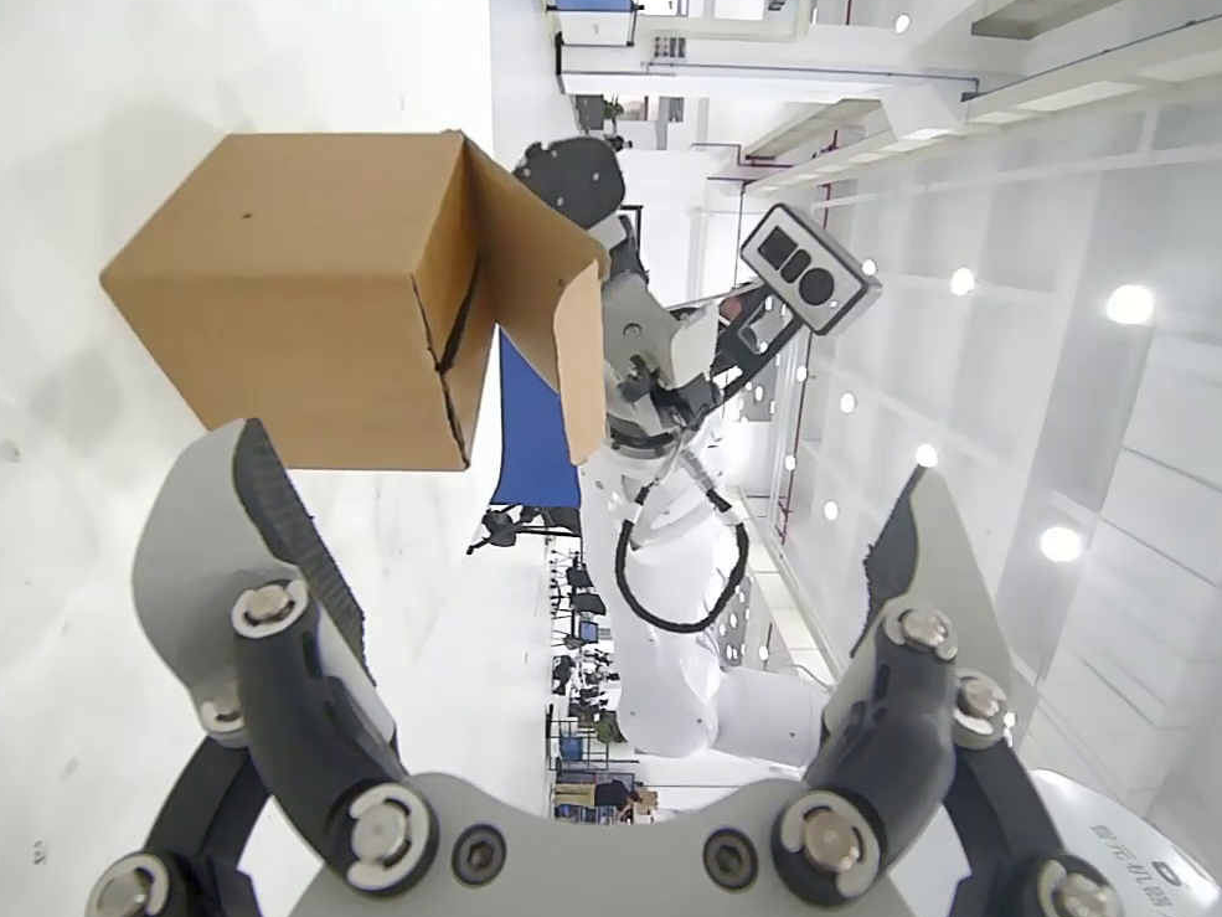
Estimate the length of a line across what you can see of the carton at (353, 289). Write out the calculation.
Actual size: about 10.9 cm
Edge pixels: (353, 133), (353, 469)
Apparent size = 469 - 133 = 336 px
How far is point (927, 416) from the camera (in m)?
5.109
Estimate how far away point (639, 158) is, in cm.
617.8
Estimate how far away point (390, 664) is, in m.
0.367
